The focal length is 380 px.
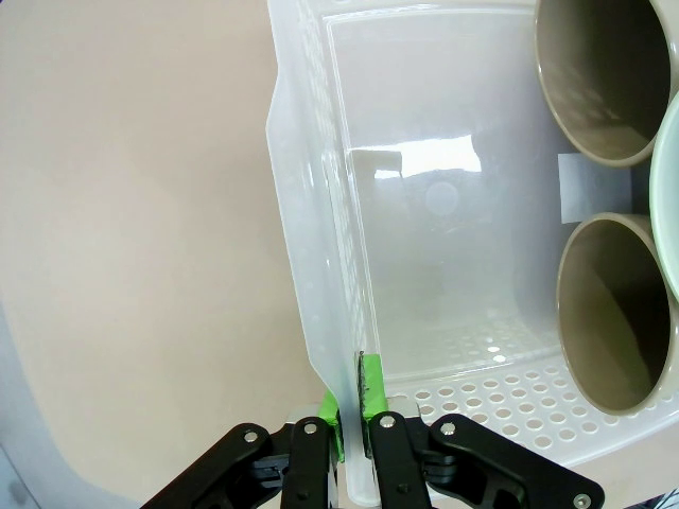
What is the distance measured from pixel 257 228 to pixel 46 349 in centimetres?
27.7

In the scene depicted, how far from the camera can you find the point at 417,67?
179 millimetres

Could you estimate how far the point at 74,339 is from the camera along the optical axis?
0.928 ft

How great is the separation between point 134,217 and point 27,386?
296 mm

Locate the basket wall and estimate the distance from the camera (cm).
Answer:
(318, 211), 10.6 cm

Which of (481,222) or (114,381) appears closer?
(481,222)

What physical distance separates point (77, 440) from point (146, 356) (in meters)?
0.195

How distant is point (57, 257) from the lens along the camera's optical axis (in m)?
0.267

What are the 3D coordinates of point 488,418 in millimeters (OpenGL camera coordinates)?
(78, -82, -178)

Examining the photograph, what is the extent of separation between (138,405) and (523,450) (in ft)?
1.002

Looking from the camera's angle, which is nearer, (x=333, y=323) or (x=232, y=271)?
(x=333, y=323)

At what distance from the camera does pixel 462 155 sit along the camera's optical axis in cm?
18.6

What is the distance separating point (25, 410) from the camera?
0.338 m

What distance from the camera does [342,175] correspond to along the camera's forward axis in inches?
7.78

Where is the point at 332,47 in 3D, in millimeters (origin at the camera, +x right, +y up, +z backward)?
(-3, 113, -182)

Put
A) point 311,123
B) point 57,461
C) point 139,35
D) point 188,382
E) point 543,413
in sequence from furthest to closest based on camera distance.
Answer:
point 57,461, point 188,382, point 139,35, point 543,413, point 311,123

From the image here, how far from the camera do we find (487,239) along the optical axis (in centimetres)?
19.3

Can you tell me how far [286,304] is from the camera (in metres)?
0.232
